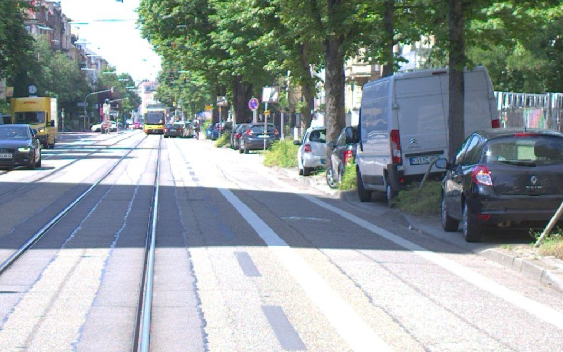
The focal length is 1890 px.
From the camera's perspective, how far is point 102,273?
1812cm

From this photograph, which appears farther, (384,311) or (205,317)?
(384,311)

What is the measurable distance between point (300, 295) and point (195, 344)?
11.6 feet

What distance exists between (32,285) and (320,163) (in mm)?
38411

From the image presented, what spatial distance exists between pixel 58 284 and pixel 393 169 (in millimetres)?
19783

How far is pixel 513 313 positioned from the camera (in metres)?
15.8

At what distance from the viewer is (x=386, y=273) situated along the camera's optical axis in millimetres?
19436

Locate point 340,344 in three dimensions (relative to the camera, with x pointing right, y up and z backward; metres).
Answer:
(0.40, -1.13, -12.90)

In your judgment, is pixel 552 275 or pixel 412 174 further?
pixel 412 174

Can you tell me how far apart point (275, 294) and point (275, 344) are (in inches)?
136

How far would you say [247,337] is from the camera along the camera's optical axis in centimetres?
1318

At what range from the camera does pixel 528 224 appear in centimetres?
2518

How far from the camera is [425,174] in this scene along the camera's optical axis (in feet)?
112

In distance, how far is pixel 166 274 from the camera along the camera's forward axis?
18.5 m

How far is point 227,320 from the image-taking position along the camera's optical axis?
46.4ft

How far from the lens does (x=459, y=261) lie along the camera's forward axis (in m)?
21.7

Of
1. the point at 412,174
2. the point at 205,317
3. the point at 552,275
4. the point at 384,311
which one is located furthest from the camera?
the point at 412,174

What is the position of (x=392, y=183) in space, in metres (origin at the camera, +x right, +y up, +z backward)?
(2.13, -0.13, -36.42)

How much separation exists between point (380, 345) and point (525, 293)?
5.14 m

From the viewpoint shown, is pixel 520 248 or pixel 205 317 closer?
pixel 205 317

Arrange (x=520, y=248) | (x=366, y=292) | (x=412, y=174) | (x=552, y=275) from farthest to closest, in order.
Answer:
(x=412, y=174), (x=520, y=248), (x=552, y=275), (x=366, y=292)

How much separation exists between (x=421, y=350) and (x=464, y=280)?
641cm

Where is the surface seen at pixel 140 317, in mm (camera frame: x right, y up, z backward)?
(-1079, -1076, -14457)
